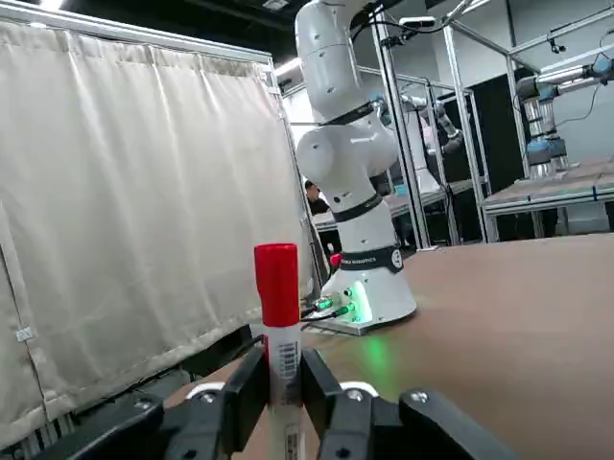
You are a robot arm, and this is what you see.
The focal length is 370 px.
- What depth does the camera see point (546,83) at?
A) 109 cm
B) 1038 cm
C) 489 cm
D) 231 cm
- D) 231 cm
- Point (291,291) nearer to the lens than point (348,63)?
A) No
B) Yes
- B) Yes
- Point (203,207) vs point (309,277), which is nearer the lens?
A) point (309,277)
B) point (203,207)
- B) point (203,207)
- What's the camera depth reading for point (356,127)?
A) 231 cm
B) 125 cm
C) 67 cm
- C) 67 cm
